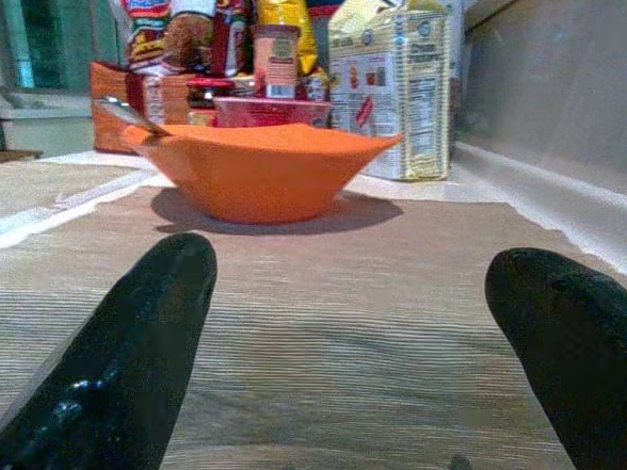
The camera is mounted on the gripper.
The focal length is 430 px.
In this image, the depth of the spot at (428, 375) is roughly 16.8 centimetres.
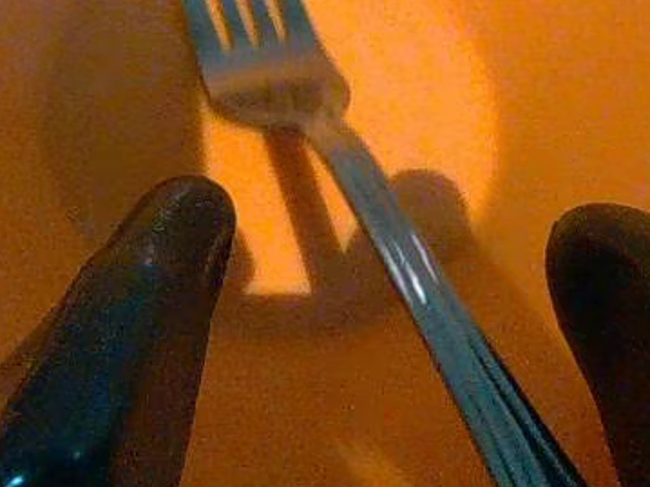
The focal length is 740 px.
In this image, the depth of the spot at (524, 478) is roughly 8.5 centimetres.
